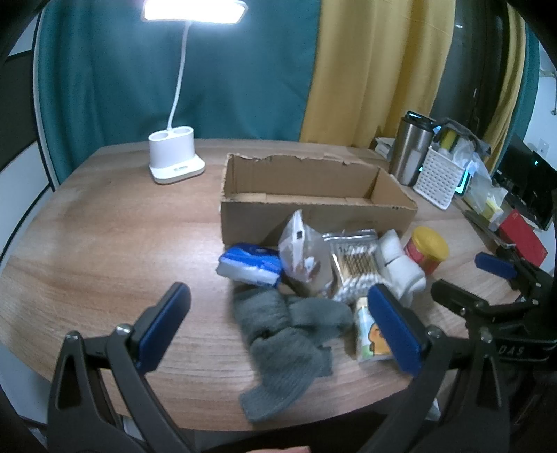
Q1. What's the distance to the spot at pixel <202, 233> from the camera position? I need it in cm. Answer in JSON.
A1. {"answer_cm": 26.0}

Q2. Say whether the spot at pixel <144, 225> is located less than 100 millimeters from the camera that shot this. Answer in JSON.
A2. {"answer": false}

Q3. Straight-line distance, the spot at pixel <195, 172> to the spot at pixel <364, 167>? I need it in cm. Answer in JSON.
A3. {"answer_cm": 29.5}

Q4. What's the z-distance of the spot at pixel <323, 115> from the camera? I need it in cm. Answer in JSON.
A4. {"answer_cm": 51.2}

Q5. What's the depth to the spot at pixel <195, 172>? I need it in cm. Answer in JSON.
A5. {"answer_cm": 35.8}

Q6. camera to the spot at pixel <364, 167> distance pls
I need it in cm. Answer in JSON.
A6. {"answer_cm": 32.7}

